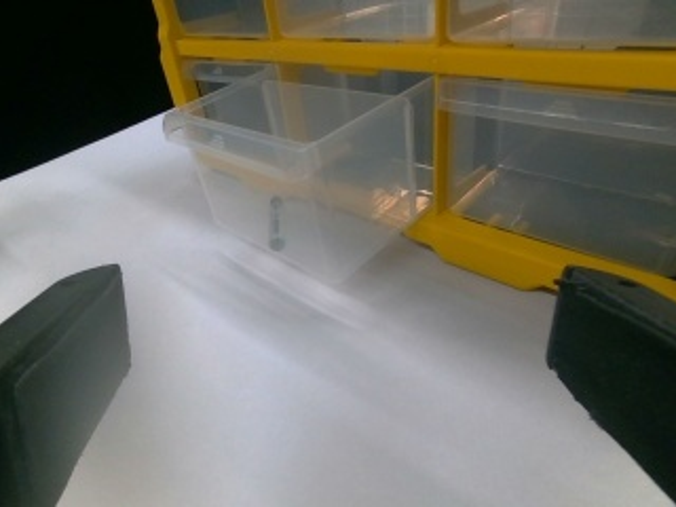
Is the separation between point <415, 45> and the camera under 10 centimetres?
No
Figure out the depth difference between point <148, 334> and the closer point <489, 28>
[centimetres] Tell me briefly.
Point <148, 334> is more remote from the camera than point <489, 28> by 4 centimetres.
How far does the camera sit from point <307, 201>? [centimetres] Tell me briefly.
Along the camera's viewing axis, point <307, 201> is 21 centimetres out.
How much more remote from the camera is point <282, 345> than point <590, 290>? [centimetres] Tell me briefly.
The range offset of point <282, 345> beyond point <590, 290> is 16 centimetres.
What's the z-distance of point <493, 91> from the camera? [centimetres] Tell me briefly.
The range from the camera to point <493, 91> is 21 centimetres.
how far away is point <282, 345> from point <415, 45>
[centimetres] Tell me briefly.
The real-world distance between point <415, 45> and point <282, 345> is approximately 17 centimetres.
Estimate how far point <148, 334> lies from point <590, 290> in the physical scene. [centimetres] Tell me briefly.
The direct distance between point <590, 290> and point <148, 334> works out to 24 centimetres.
